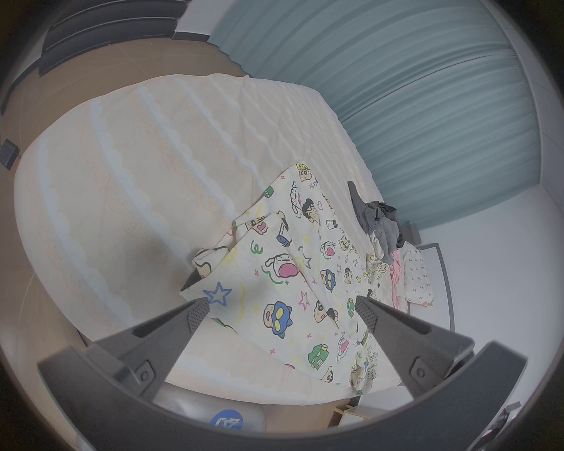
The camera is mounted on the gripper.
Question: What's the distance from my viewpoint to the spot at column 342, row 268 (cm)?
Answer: Roughly 33.1 cm from the viewpoint.

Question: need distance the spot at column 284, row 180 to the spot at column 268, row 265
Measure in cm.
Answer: Around 15.4 cm, point to point.

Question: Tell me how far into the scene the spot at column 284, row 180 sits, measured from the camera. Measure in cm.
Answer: Its depth is about 26.3 cm.

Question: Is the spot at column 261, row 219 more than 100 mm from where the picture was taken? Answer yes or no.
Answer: yes

